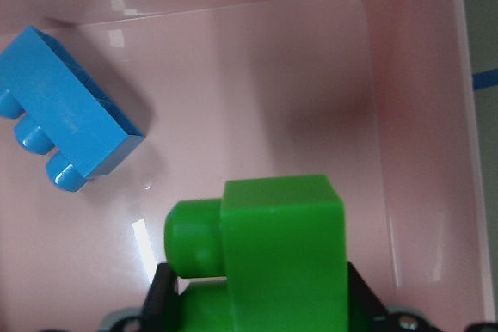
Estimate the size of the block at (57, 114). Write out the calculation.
Real size ≈ 9.9 cm
Edges: (1, 53), (109, 171)
Apparent size = √((109 - 1)² + (171 - 53)²) = 160 px
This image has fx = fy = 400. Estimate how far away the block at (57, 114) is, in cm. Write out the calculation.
Depth = focal length · real size / apparent size = 400 · 9.9 / 160 = 24.8 cm
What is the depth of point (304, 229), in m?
0.12
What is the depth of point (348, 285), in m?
0.13
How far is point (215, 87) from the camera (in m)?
0.26
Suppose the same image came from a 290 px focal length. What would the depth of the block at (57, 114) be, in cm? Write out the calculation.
Depth = focal length · real size / apparent size = 290 · 9.9 / 160 = 17.9 cm
